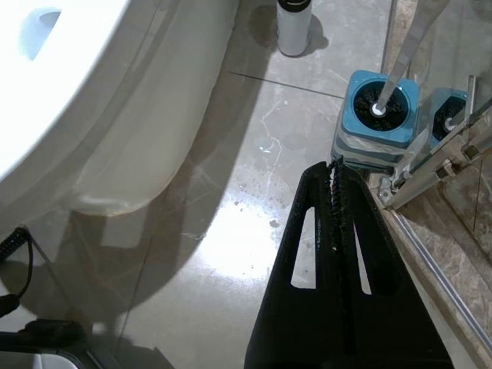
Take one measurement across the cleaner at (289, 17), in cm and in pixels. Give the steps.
Actual size ≈ 5.5 cm
Endpoints: (277, 17), (311, 18)
Size in pixels = √((311 − 277)² + (18 − 17)²) = 34 px
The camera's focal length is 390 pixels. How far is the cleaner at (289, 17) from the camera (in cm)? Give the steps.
Distance from the camera = focal length × actual size / size in pixels = 390 × 5.5 / 34 = 63.1 cm
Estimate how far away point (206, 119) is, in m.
0.674
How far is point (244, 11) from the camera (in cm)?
73.6
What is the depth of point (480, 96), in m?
0.342
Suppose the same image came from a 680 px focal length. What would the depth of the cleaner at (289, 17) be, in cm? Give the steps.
Distance from the camera = focal length × actual size / size in pixels = 680 × 5.5 / 34 = 110.0 cm
